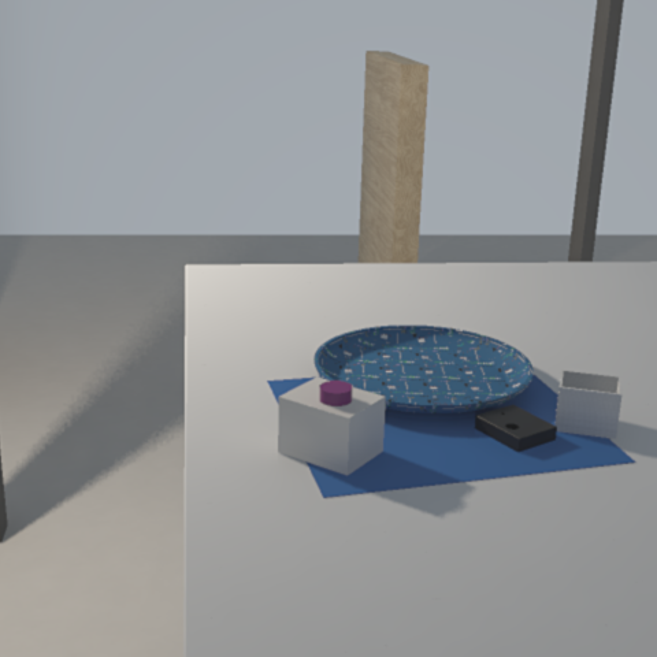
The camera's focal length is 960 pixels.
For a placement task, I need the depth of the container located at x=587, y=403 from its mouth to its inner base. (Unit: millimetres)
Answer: 51 mm.
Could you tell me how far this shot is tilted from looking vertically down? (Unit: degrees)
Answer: 71°.
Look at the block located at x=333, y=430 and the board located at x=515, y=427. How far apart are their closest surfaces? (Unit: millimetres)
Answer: 121 mm.
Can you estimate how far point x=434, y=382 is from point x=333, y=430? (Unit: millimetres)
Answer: 259 mm.
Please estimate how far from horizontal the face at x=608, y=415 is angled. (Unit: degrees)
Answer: 90°.
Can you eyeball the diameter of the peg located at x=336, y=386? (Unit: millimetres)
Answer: 33 mm.
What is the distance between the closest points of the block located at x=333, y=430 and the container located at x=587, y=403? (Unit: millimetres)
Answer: 204 mm.
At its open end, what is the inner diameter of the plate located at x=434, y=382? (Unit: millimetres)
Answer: 262 mm.
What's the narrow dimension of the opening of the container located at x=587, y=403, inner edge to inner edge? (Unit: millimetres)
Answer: 50 mm.
